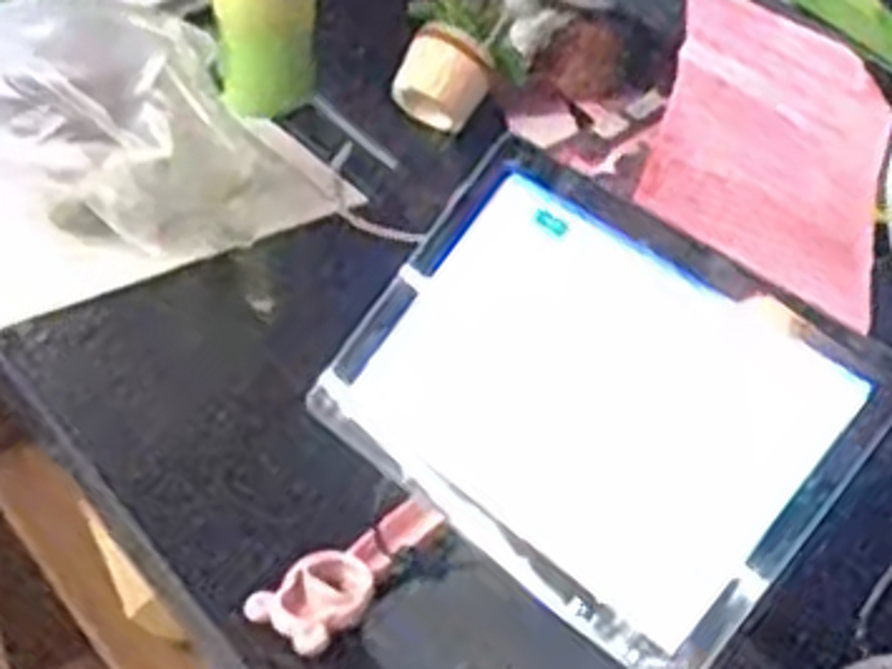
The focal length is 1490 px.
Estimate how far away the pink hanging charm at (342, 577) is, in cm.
83.9
